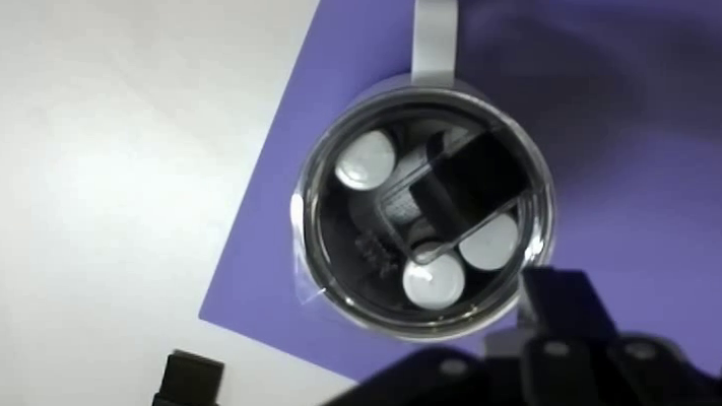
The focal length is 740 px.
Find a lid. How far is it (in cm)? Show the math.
Position in the image: (367, 158)
Edge pixels: (344, 185), (390, 139)
Size in pixels = √((390 - 344)² + (185 - 139)²) = 65 px
Real size ≈ 2.1 cm
Depth = focal length · real size / size in pixels = 740 · 2.1 / 65 = 23.9 cm
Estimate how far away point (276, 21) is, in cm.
31.9
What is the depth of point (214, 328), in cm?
35.7
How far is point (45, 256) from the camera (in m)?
0.346
